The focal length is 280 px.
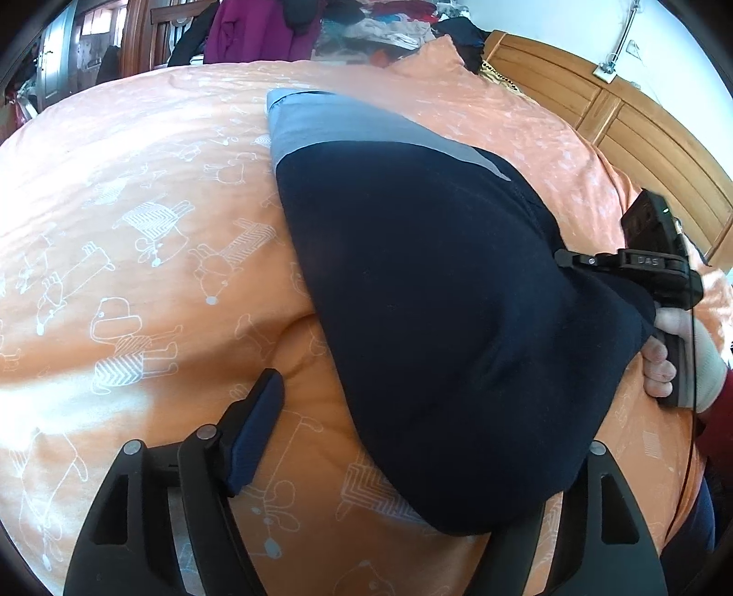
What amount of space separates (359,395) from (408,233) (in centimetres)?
5.9

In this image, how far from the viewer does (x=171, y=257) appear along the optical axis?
10.9 cm

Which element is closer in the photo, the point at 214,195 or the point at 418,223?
the point at 418,223

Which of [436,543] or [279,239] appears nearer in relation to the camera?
[436,543]

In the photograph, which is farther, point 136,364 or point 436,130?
point 436,130

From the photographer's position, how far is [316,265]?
11.0 cm

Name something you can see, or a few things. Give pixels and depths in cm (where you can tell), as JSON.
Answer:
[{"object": "wooden headboard", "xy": [595, 106]}, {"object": "grey band", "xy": [339, 122]}, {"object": "orange cover", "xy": [137, 220], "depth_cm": 11.5}]

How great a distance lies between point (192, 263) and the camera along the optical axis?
111 millimetres

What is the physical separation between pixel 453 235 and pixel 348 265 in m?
0.041

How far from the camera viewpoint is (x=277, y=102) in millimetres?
200

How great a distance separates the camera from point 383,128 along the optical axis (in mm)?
169

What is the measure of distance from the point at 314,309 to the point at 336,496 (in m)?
0.071

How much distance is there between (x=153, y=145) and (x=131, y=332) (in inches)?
7.76

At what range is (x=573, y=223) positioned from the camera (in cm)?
29.2

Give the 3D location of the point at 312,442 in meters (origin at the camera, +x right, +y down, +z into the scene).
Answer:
(-0.018, 0.045, 0.085)

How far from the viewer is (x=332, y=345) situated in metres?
0.100

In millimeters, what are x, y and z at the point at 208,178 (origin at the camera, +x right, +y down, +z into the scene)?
(-104, -87, 153)

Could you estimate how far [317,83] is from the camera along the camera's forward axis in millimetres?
424
